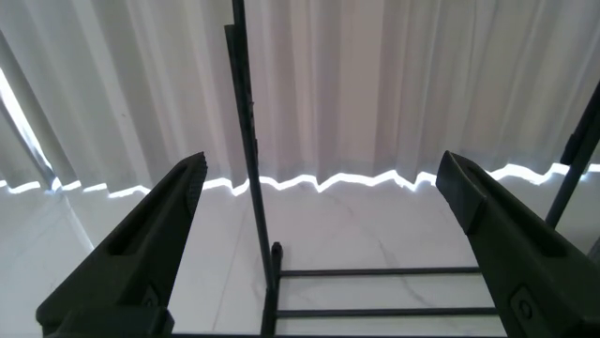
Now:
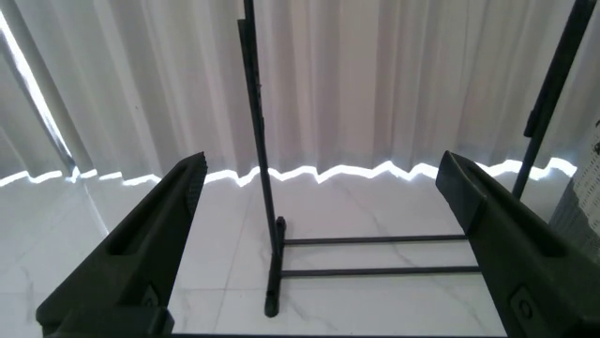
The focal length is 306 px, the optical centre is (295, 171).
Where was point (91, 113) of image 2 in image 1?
[72, 120]
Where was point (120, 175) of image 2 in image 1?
[105, 186]
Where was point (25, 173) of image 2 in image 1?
[4, 182]
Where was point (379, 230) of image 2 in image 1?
[386, 258]
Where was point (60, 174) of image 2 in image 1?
[39, 185]
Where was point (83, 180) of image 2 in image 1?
[64, 193]
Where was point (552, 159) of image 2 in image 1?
hidden
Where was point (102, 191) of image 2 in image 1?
[86, 204]
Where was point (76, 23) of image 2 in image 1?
[52, 22]
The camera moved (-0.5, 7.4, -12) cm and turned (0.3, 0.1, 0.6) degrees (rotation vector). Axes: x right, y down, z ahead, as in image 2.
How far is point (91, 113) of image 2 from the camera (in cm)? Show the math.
Match in image 1: (72, 120)
Lens distortion: small
With the camera's turn undone = (72, 120) rotated by (-0.3, -0.1, -0.6) degrees = (71, 124)
Parallax in x = 71 - 91 = -20 px
Pixels from centre = 71 - 295 = -224 px
Depth = (focal length * move right - pixels from centre * move ahead) / parallax = (306 * (-0.5) - (-224) * (-12)) / (-20) = (-153 - 2688) / (-20) = -2841 / (-20) = 142.1 cm
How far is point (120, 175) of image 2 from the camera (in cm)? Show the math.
Match in image 1: (105, 186)
Lens distortion: small
With the camera's turn undone = (105, 186) rotated by (-0.3, -0.1, -0.6) degrees = (104, 190)
Parallax in x = 104 - 120 = -16 px
Pixels from centre = 104 - 295 = -191 px
Depth = (focal length * move right - pixels from centre * move ahead) / parallax = (306 * (-0.5) - (-191) * (-12)) / (-16) = (-153 - 2292) / (-16) = -2445 / (-16) = 152.8 cm
